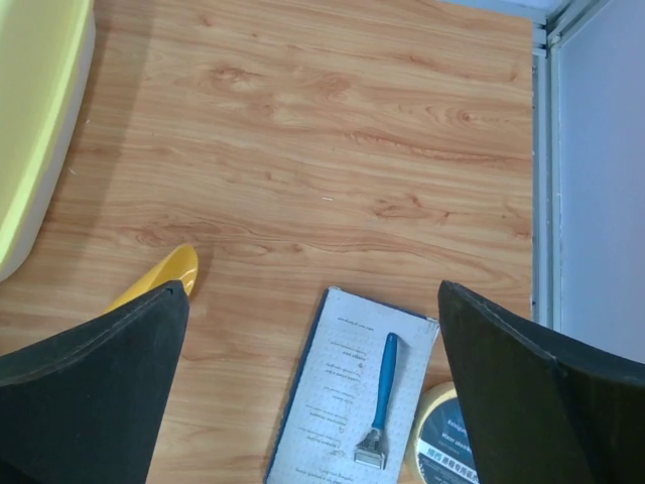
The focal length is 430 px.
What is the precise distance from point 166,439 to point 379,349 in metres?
0.214

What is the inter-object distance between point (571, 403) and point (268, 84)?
0.468 meters

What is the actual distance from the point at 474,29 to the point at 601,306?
358mm

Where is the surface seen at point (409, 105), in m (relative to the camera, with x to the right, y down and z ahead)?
(0.101, -0.159, 0.503)

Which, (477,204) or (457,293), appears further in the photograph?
(477,204)

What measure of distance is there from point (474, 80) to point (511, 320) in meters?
0.489

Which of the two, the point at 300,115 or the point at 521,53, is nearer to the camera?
the point at 300,115

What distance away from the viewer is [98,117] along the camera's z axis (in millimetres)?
445

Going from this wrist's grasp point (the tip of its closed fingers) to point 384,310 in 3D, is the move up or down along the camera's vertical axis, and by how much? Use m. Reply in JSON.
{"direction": "down", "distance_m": 0.048}

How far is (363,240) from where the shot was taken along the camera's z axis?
462 mm

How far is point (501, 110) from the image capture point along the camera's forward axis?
520mm

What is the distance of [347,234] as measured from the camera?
1.513ft

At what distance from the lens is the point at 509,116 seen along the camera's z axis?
52.1 centimetres

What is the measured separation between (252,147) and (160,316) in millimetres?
363

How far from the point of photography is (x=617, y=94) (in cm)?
47.6

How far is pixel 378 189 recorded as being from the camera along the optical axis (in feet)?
1.563

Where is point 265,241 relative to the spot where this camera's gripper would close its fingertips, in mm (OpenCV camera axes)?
(-50, -18, 297)

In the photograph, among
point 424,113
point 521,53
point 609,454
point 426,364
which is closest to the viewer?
point 609,454

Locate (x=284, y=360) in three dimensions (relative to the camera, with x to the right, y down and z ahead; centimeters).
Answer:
(-3.7, 11.7, 42.6)

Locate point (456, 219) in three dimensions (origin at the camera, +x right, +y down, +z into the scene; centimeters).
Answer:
(14.8, -2.5, 48.4)

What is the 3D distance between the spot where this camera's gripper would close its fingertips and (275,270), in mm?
296

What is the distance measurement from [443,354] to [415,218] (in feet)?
0.479

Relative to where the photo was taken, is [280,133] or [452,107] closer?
[280,133]

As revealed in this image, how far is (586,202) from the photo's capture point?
50.3 centimetres

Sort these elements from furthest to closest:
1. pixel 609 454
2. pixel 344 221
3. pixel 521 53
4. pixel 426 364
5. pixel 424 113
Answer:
pixel 521 53 → pixel 424 113 → pixel 344 221 → pixel 426 364 → pixel 609 454

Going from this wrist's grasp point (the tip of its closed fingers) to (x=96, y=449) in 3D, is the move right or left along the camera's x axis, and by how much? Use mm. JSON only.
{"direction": "left", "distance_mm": 38}

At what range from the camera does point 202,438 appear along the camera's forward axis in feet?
1.316
